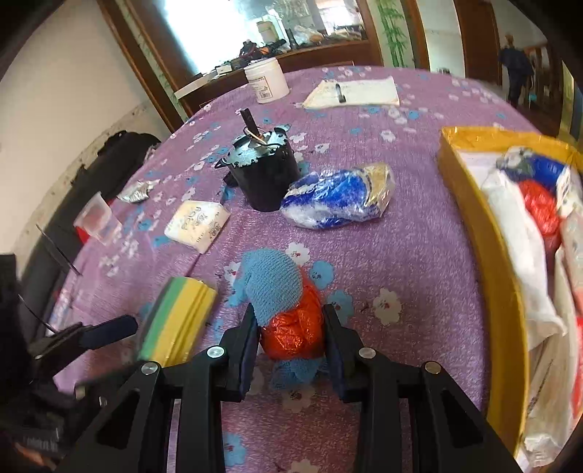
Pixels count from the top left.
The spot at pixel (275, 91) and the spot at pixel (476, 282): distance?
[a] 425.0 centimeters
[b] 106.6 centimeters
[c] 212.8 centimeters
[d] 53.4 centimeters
d
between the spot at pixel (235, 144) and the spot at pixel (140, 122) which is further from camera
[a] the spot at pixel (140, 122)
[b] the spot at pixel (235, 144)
a
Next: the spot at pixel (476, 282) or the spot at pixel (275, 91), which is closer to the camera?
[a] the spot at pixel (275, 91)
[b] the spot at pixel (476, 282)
b
